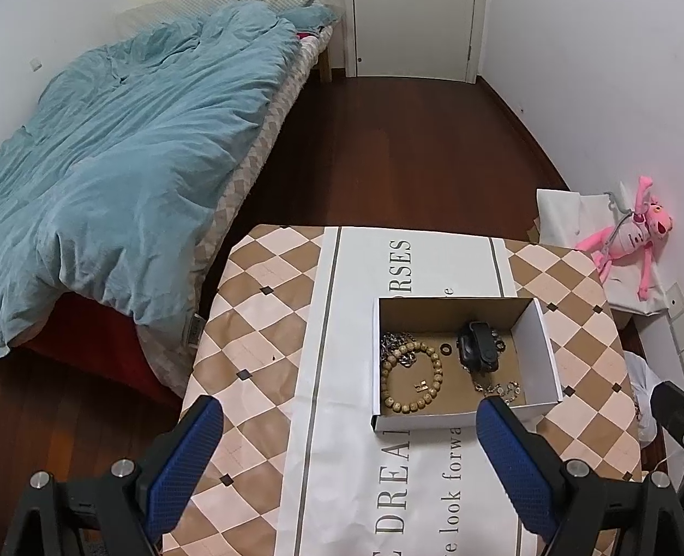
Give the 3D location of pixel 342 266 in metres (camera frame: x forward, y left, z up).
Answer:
(0.447, -0.001, 0.015)

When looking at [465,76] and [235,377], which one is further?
[465,76]

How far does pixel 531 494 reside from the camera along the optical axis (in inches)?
2.53

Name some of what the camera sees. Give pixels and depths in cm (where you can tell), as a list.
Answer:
- black case (476, 348): 31.9 cm
- wooden bead bracelet (411, 376)
- open white cardboard box (544, 352): 28.6 cm
- blue duvet (100, 166): 37.5 cm

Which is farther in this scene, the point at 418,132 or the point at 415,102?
the point at 415,102

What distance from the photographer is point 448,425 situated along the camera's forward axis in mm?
292

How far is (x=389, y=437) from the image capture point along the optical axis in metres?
0.309

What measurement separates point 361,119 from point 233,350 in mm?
1563

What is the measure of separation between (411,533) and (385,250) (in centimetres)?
35.4

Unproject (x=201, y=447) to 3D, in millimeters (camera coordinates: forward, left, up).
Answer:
(87, 44, -51)

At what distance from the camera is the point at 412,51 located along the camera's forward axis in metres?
1.877

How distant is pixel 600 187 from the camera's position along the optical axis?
89.5cm

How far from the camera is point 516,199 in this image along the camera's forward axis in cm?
120.3

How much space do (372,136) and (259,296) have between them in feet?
4.324

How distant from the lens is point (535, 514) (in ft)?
0.194

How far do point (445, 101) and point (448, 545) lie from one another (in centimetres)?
211.4

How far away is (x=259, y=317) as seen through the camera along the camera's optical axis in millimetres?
405

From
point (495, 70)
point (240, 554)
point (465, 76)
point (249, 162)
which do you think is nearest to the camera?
point (240, 554)
